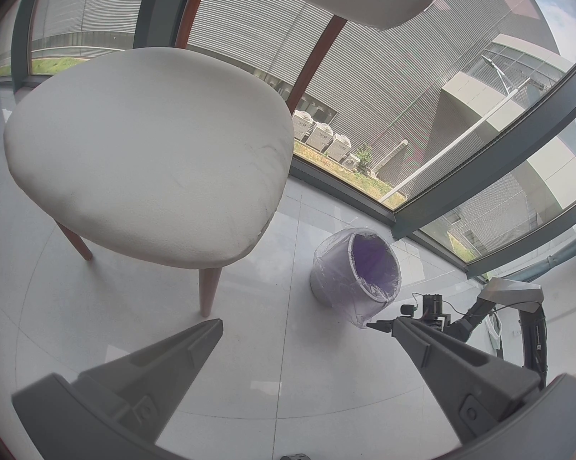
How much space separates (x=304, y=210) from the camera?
776mm

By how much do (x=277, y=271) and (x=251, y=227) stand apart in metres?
0.47

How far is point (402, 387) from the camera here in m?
0.55

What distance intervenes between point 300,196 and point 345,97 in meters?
0.45

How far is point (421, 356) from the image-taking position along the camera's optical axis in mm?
59

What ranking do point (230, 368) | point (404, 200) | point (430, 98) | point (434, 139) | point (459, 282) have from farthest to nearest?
point (459, 282), point (404, 200), point (434, 139), point (430, 98), point (230, 368)

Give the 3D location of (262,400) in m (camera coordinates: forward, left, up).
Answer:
(0.383, 0.078, -0.454)

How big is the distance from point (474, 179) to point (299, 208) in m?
0.82

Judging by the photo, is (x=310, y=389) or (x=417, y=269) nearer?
(x=310, y=389)

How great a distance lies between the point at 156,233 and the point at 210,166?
65 mm

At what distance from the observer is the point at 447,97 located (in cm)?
47.1

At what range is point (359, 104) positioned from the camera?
1.998ft

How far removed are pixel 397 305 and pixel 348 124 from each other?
2.833ft

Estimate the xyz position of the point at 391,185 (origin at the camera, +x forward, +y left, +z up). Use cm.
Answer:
(88.6, -55.2, 24.3)

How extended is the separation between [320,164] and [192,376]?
3.009ft

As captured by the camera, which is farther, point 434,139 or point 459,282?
point 459,282

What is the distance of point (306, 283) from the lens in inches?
24.35

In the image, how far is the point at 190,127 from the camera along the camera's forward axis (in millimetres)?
147

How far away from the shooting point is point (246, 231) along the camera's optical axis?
0.14 meters

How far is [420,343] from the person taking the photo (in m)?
0.06

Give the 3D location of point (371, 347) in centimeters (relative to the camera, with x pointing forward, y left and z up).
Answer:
(59.5, -31.3, -45.8)

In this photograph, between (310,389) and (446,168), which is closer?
(310,389)

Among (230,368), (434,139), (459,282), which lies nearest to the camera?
(230,368)
